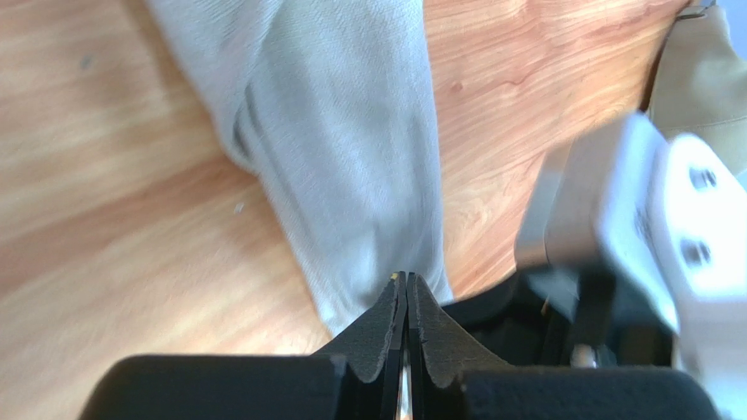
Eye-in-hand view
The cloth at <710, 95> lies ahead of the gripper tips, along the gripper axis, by 0.262 m.
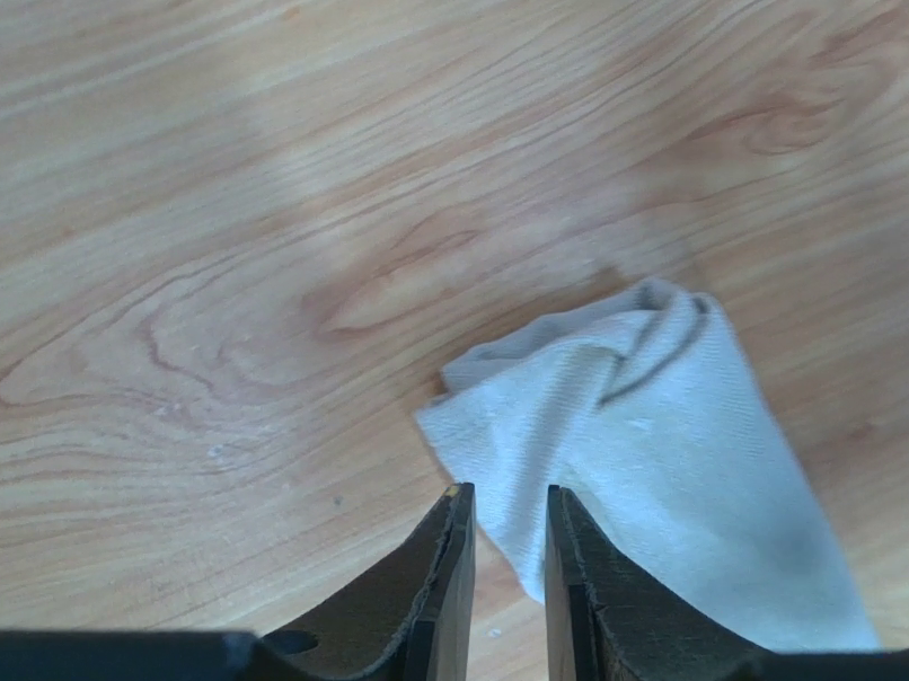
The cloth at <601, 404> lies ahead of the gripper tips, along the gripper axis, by 0.053 m.
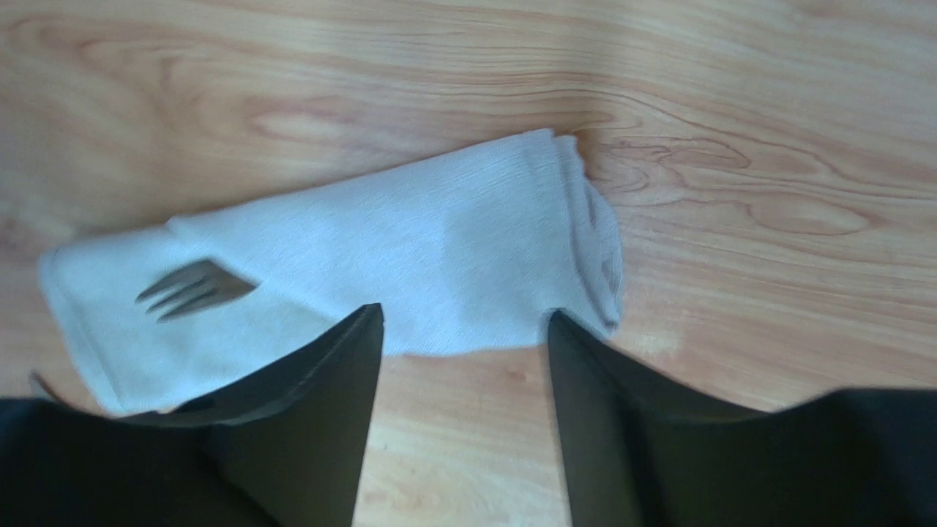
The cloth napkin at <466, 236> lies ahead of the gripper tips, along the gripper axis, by 0.042 m.
